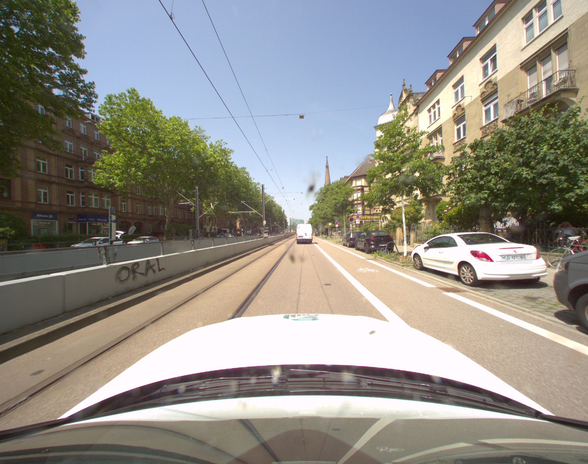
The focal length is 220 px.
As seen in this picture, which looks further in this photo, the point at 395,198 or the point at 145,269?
the point at 395,198

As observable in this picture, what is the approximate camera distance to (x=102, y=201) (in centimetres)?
3525

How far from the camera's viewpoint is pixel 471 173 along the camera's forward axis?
953 cm

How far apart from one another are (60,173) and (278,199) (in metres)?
29.9

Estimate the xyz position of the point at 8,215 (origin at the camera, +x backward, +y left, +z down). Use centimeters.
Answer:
(-2075, 2730, -138)

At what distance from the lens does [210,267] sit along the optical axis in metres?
9.19

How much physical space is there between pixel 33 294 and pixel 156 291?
7.55ft

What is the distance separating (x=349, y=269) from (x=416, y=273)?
238cm

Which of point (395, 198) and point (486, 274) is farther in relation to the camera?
point (395, 198)

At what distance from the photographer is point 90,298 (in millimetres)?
4464

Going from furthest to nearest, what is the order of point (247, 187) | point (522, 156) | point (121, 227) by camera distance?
point (247, 187)
point (121, 227)
point (522, 156)

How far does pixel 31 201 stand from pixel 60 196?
3.26 meters

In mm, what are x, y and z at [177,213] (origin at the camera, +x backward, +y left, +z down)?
(-57270, 31398, -4536)

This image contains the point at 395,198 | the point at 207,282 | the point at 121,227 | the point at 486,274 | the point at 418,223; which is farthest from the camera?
the point at 121,227

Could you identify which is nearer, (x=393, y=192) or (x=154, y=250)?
(x=393, y=192)

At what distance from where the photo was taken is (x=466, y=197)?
31.7 feet

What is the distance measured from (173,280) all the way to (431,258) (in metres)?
8.45

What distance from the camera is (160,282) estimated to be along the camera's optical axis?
6464 mm

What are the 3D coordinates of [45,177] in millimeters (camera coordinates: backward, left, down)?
(-27761, 31904, -6589)

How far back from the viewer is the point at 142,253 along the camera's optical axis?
16.9m

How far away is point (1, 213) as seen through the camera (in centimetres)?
2069

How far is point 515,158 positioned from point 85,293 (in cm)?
1317

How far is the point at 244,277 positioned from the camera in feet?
25.3
